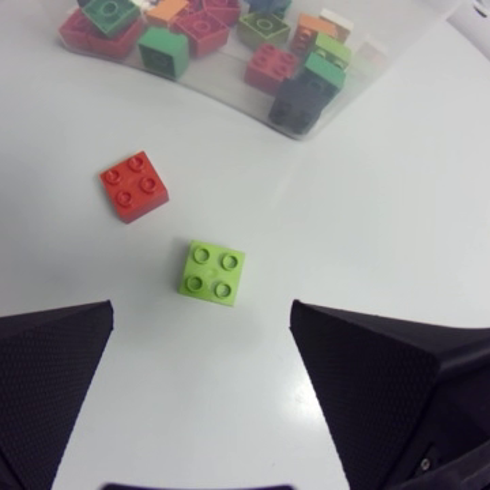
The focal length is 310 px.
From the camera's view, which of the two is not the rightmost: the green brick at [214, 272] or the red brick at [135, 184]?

The red brick

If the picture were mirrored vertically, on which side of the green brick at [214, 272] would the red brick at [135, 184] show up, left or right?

Left

